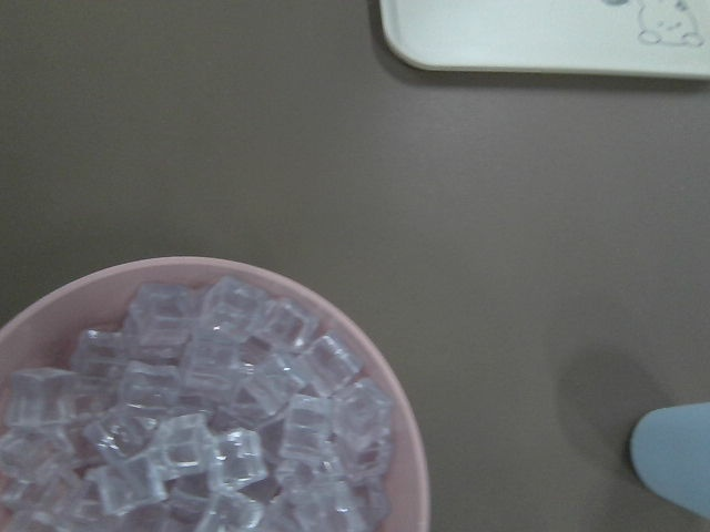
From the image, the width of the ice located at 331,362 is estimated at 2.3 cm.
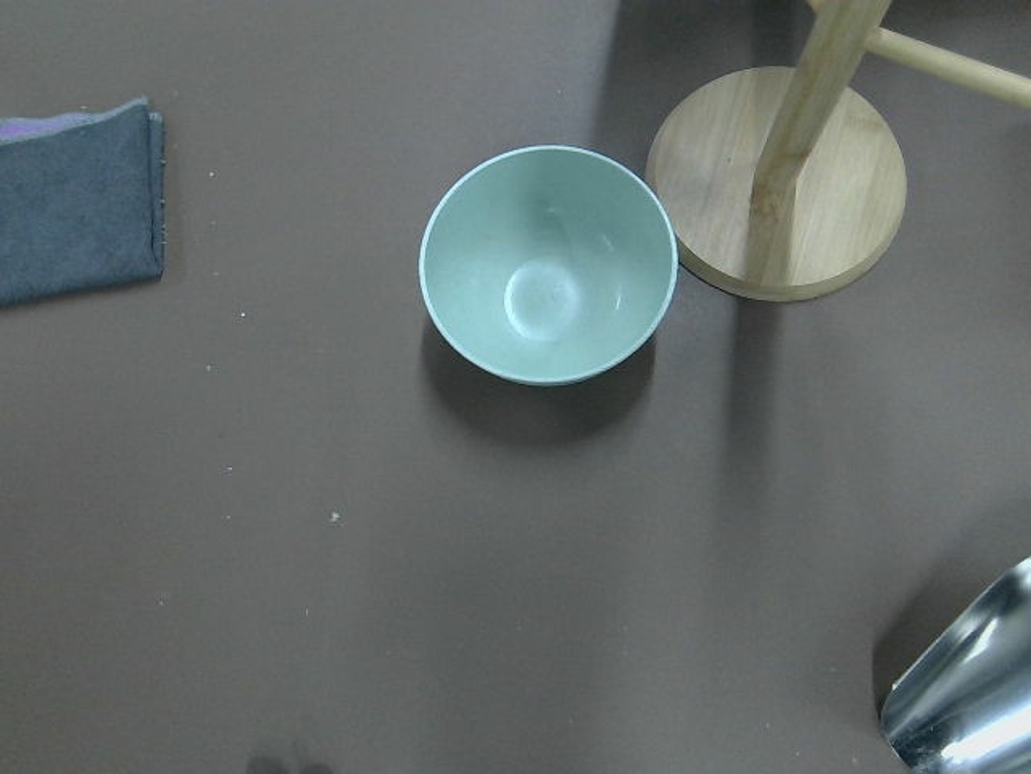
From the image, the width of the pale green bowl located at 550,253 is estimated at 13.1 cm.
